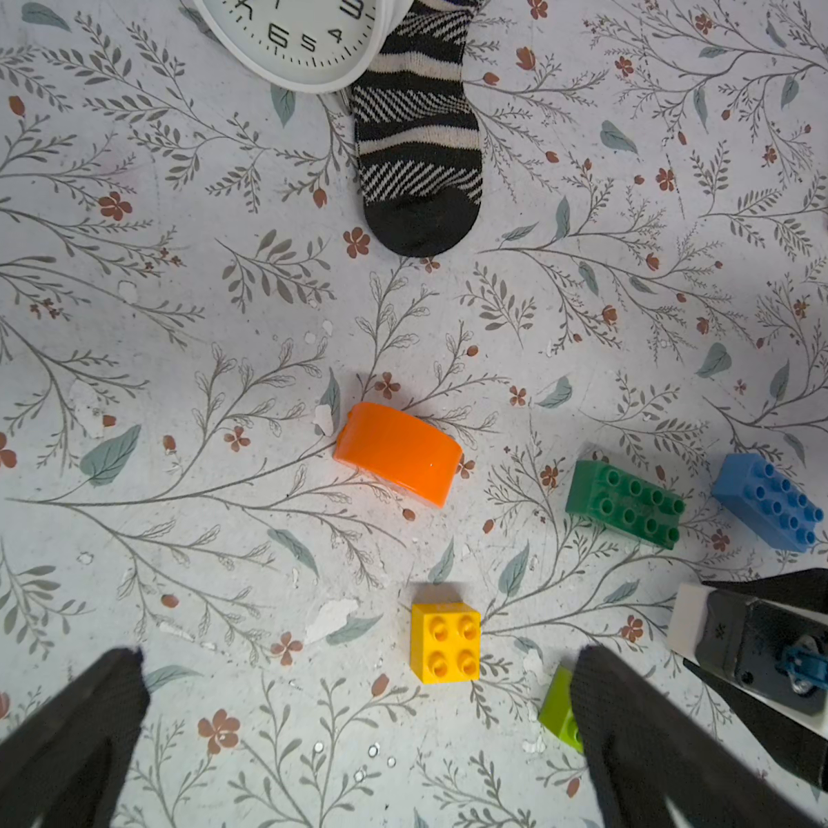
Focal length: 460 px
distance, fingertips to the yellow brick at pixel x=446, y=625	6 in
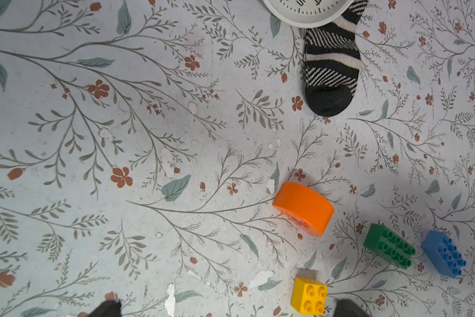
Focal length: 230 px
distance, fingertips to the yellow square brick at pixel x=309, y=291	7 in
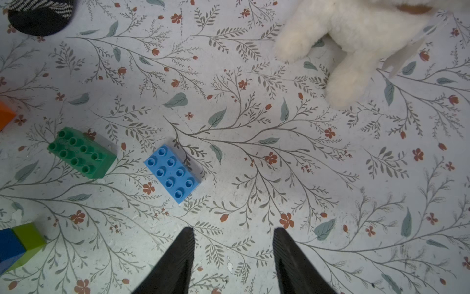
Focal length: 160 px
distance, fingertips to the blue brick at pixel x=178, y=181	5 in
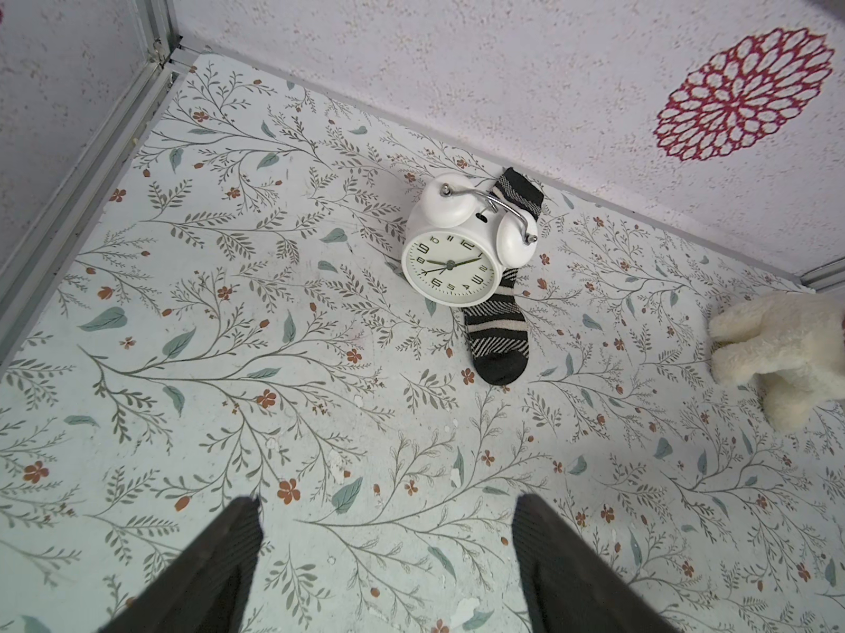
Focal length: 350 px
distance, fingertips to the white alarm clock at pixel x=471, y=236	10 in
